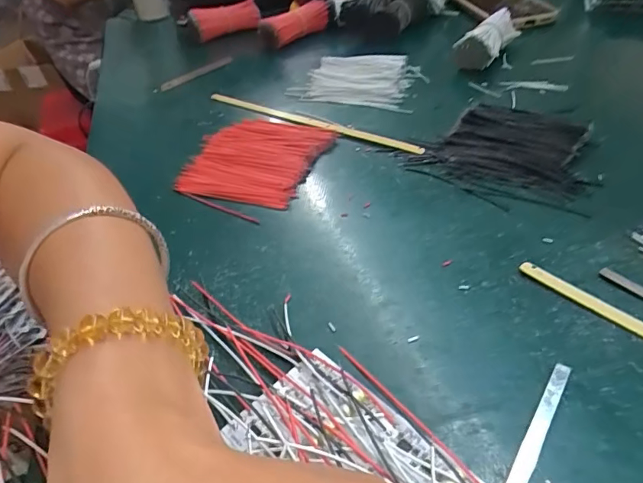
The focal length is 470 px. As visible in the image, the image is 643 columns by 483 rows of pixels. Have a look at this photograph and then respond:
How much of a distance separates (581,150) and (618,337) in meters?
0.142

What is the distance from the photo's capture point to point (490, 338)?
21.0cm

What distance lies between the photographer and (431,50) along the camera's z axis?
0.493 m

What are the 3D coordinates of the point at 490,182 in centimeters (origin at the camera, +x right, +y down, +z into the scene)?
(10.6, -3.7, 29.2)

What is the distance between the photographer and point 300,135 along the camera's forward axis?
13.95 inches

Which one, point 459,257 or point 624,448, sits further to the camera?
point 459,257

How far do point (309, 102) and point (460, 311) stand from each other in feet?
0.852

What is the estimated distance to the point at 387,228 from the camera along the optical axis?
0.888 ft

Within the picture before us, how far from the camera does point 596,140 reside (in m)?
0.308

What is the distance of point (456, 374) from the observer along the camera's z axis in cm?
19.7

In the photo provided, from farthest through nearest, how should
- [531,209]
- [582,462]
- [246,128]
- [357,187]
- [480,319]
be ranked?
1. [246,128]
2. [357,187]
3. [531,209]
4. [480,319]
5. [582,462]

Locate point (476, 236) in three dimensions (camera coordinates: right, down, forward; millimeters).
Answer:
(86, -3, 258)

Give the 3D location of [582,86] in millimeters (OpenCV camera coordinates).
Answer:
(205, -121, 366)

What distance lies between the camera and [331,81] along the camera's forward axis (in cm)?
41.7

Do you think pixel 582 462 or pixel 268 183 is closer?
pixel 582 462

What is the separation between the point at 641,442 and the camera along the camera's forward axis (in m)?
0.170

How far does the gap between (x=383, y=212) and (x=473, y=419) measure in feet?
0.441

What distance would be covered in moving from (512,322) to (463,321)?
0.022 m

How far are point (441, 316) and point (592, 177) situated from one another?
0.145 meters

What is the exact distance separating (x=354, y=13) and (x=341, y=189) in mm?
213

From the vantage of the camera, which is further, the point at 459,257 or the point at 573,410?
the point at 459,257

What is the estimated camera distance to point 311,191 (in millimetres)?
307

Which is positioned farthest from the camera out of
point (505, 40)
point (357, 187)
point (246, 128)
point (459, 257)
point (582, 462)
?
point (505, 40)
